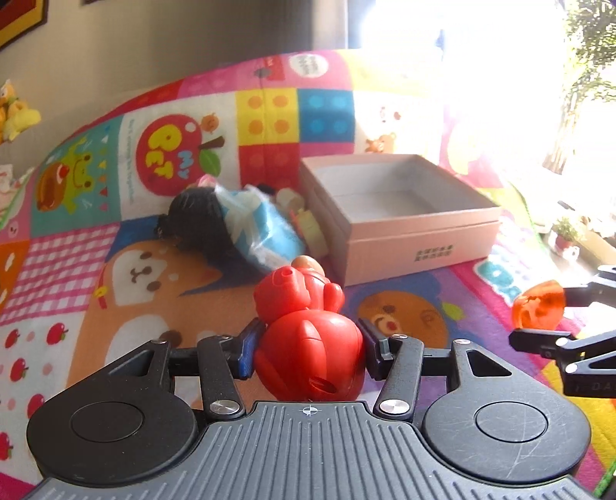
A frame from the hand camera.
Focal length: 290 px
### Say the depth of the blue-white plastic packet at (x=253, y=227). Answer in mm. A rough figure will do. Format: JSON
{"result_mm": 244}

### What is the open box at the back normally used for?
It is normally used for holding or storing things.

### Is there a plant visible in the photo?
Yes, there is greenery on the right side.

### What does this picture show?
A black robot gripper holds a shiny red plastic object above a colourful cartoon-patterned mat, with an open box and some plastic packaging behind it.

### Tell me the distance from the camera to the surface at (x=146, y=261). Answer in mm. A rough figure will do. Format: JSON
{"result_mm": 303}

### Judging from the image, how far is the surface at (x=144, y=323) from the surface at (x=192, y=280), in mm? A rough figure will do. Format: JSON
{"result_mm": 69}

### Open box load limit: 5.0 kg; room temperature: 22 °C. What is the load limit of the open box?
5.0 kg

